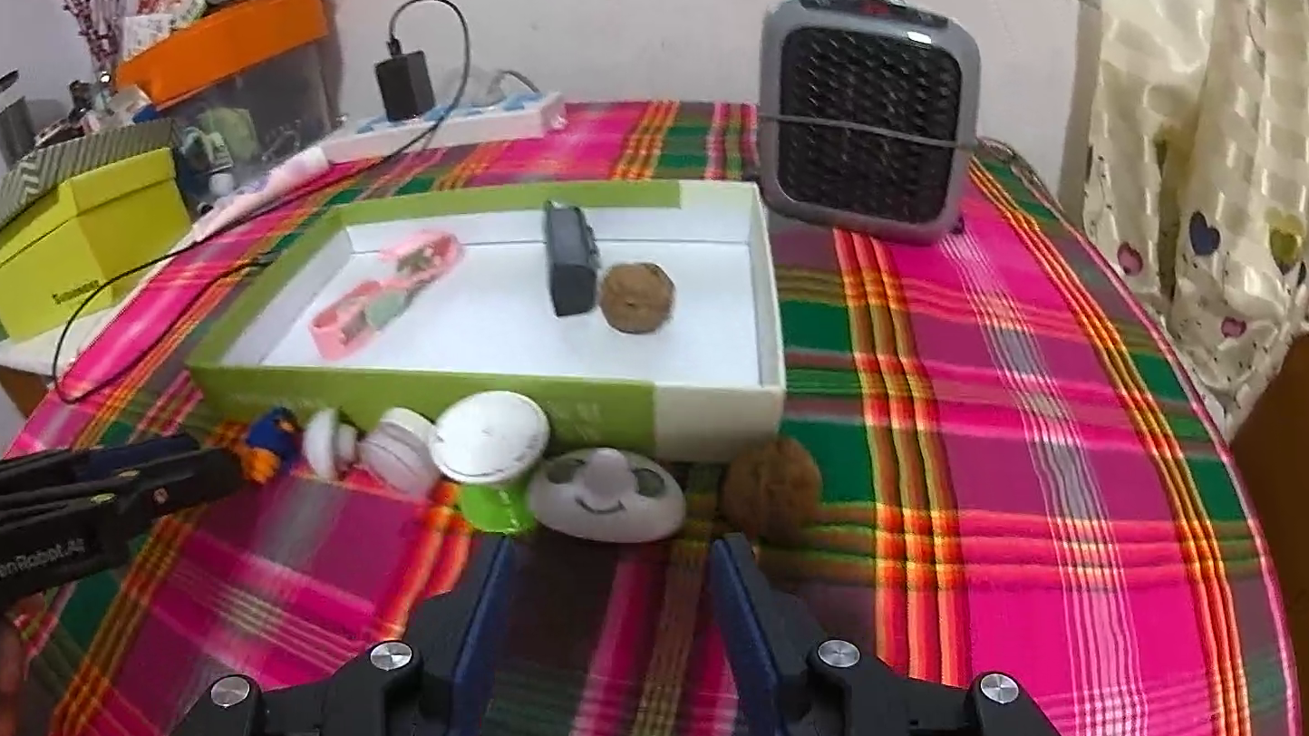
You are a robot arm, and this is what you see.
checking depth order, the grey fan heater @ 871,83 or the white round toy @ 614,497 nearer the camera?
The white round toy.
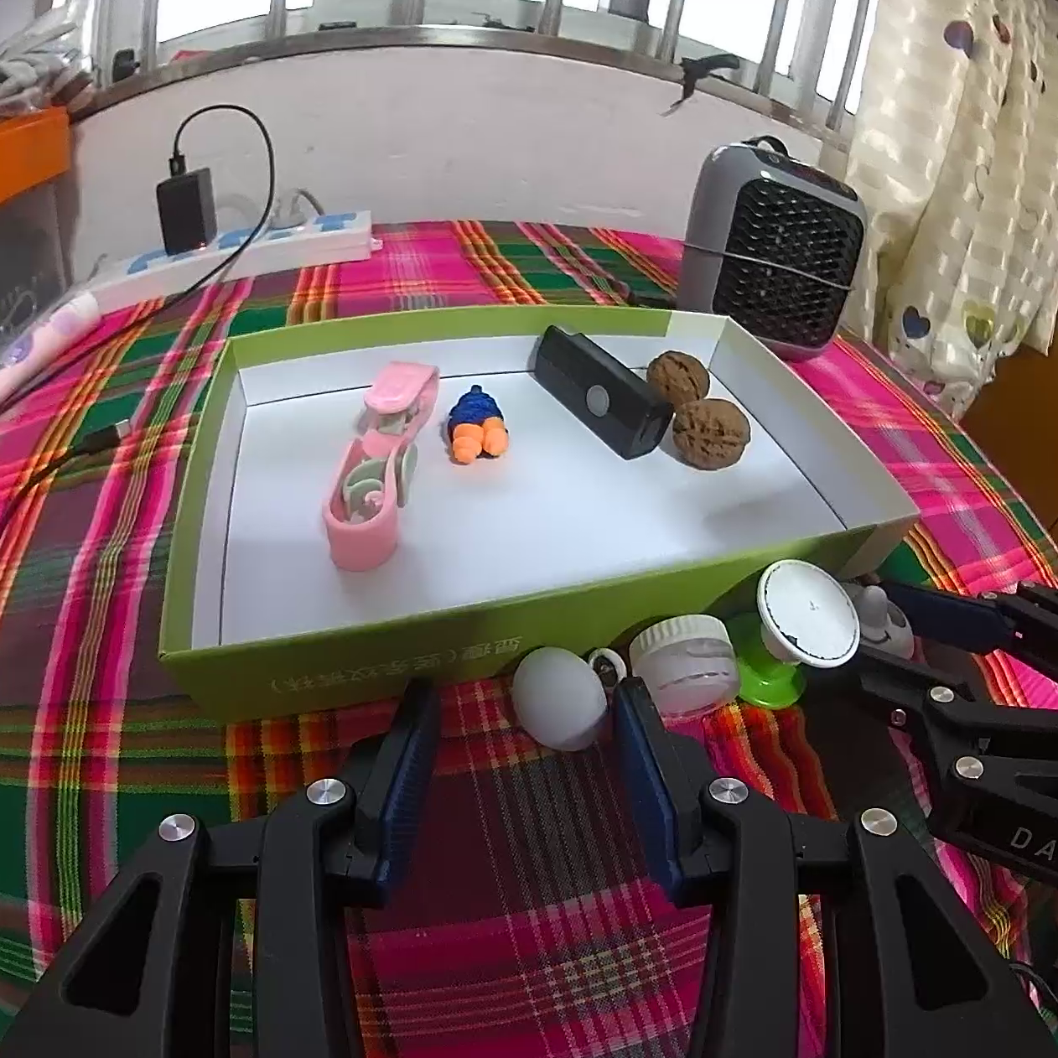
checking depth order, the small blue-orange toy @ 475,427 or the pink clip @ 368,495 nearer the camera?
The pink clip.
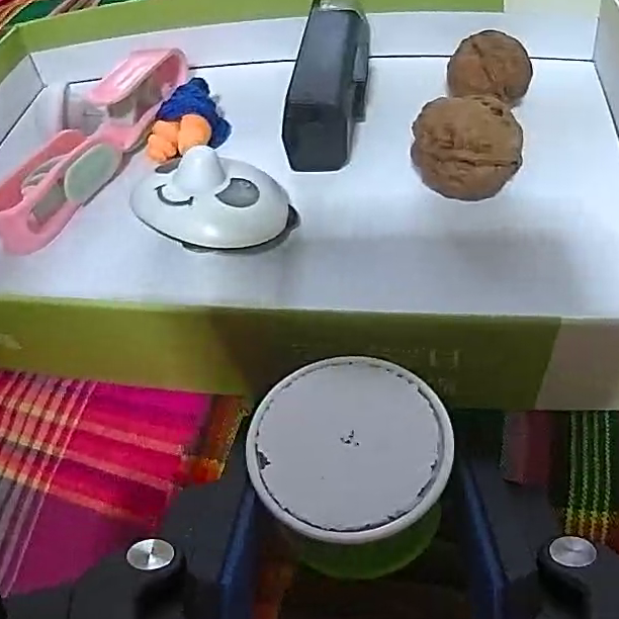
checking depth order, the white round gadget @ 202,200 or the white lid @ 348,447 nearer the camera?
The white lid.
